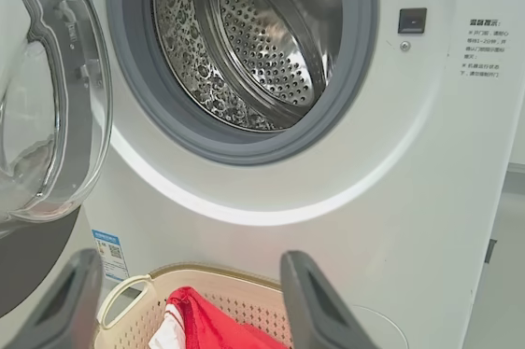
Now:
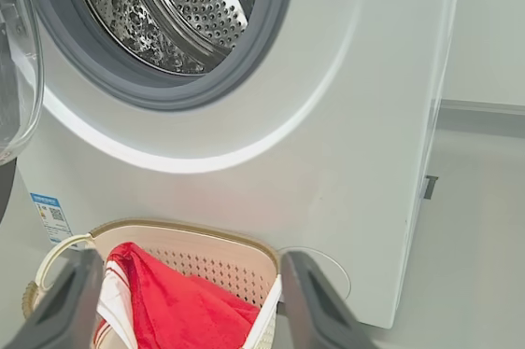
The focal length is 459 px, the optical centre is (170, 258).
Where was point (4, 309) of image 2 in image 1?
hidden
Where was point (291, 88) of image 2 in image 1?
[362, 154]
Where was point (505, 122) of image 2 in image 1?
out of view
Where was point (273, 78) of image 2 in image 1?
[344, 144]
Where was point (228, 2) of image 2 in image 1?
[292, 59]
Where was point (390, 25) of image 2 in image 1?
[467, 105]
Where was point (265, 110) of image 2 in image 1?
[333, 172]
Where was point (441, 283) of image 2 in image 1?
out of view
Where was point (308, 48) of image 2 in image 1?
[382, 118]
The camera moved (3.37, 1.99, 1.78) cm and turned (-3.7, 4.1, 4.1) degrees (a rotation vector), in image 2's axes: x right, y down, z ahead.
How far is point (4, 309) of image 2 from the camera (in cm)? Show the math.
Match in image 1: hidden, so can't triangulate
Estimated depth ≈ 76.7 cm
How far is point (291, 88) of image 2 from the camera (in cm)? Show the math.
Match in image 1: (362, 154)
Lens distortion: small
Without the rotation = (362, 154) rotated by (3.7, -4.1, -4.1) degrees = (319, 113)
Parallax in x = 319 - 291 = 28 px
Pixels from centre = 319 - 170 = 149 px
Depth = (focal length · move right - pixels from centre · move ahead) / parallax = (459 · 3.37 - 149 · 1.78) / 28 = (1546.83 - 265.22) / 28 = 1281.61 / 28 = 45.8 cm
